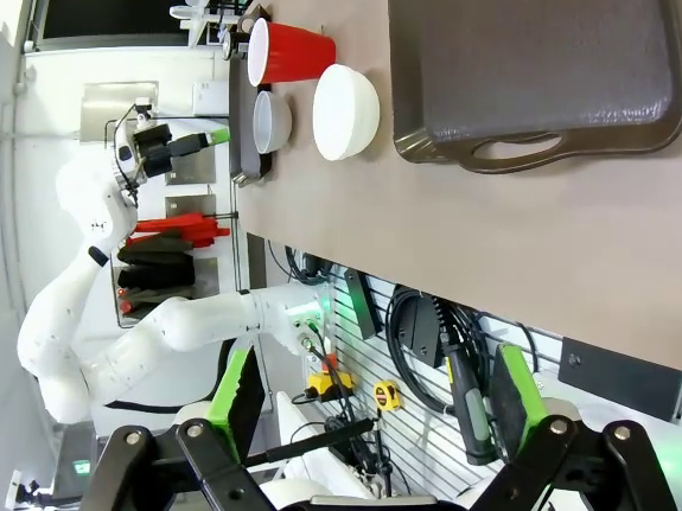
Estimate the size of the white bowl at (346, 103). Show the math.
Physical span ~ 10.1 cm
Edge pixels: (346, 66), (346, 157)
Span in pixels = 157 - 66 = 91 px
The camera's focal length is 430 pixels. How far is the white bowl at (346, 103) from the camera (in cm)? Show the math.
Distance = focal length * physical span / span in pixels = 430 * 10.1 / 91 = 47.7 cm
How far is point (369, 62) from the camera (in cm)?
49.9
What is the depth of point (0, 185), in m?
2.754
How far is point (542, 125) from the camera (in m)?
0.291
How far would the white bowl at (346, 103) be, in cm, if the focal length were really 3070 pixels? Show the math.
Distance = focal length * physical span / span in pixels = 3070 * 10.1 / 91 = 340.7 cm
